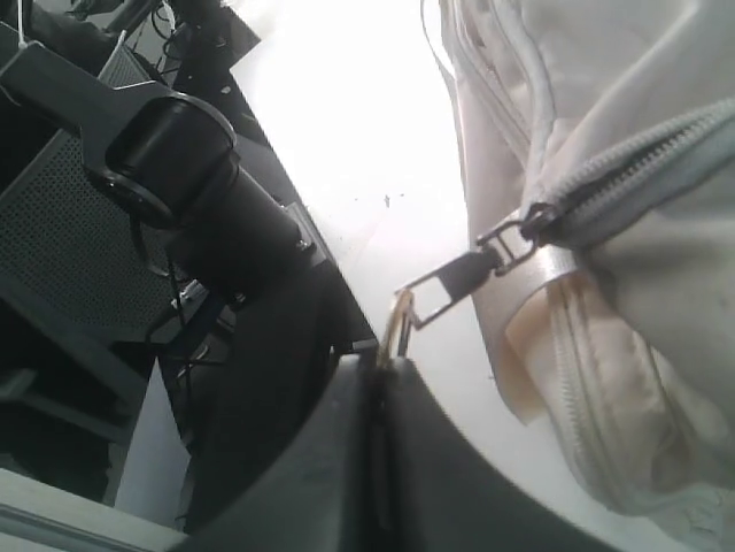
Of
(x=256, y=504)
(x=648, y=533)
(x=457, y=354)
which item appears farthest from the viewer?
(x=457, y=354)

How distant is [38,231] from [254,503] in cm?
80.4

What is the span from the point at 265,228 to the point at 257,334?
9.3cm

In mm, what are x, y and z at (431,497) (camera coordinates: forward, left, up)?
(69, -8, -30)

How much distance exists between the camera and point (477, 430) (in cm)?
32.8

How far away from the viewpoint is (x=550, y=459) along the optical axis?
0.964 feet

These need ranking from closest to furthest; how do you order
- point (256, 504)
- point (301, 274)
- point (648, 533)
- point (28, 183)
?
point (256, 504) < point (648, 533) < point (301, 274) < point (28, 183)

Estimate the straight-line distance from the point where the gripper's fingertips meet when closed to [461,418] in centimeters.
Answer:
23.5

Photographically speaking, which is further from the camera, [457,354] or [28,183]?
[28,183]

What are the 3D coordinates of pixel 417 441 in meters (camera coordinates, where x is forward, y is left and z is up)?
(0.084, -0.008, -0.028)

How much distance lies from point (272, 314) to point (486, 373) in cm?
21.7

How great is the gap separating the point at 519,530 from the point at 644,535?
0.237 m

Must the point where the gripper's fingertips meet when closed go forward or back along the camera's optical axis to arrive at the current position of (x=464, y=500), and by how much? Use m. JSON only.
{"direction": "back", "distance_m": 0.051}

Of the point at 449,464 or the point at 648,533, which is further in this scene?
the point at 648,533

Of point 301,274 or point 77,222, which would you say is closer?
point 301,274

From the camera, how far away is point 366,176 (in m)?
0.563

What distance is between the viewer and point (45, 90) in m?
0.401

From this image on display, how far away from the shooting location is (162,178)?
1.445 feet

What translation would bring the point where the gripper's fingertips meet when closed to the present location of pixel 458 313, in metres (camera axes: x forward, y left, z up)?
(0.267, -0.062, -0.009)

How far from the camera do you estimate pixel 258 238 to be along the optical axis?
1.630 feet

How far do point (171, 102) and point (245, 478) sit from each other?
285 millimetres

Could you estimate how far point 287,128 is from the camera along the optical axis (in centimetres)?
75.8

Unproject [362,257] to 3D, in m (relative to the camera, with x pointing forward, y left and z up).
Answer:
(0.488, 0.004, -0.005)

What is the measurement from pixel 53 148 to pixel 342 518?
0.812m

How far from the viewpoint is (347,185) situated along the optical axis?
0.574 m

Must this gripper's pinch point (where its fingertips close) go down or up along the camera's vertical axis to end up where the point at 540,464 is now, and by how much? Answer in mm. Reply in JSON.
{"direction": "down", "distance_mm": 77}

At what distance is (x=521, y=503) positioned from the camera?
2.67 inches
